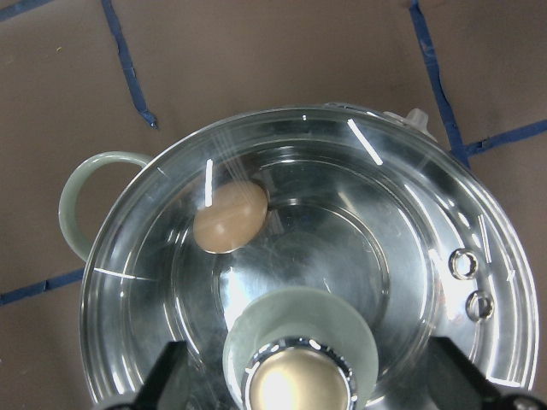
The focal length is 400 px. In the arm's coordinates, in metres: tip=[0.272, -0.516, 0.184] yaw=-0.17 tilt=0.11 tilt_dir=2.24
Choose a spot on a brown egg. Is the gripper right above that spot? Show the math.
Brown egg: pixel (225, 225)
Going straight down, the gripper lands at: (305, 344)
Gap right in the image ~ -0.056 m
Gap up in the image ~ 0.043 m
Image right, in the arm's axes = (cos(yaw), sin(yaw)) = (cos(-0.17), sin(-0.17)) = (0.986, -0.169)
Image up, in the arm's axes = (-sin(yaw), cos(yaw)) = (0.169, 0.986)
Move = gap right * image right + gap up * image up = -0.056 * (0.986, -0.169) + 0.043 * (0.169, 0.986) = (-0.048, 0.052) m
New position = tip + move = (0.272, -0.516) + (-0.048, 0.052) = (0.224, -0.464) m
Distance to move = sqrt((-0.048)**2 + 0.052**2) = 0.071 m
Lined up (within 0.02 m)? 0.071 >= 0.02, so no
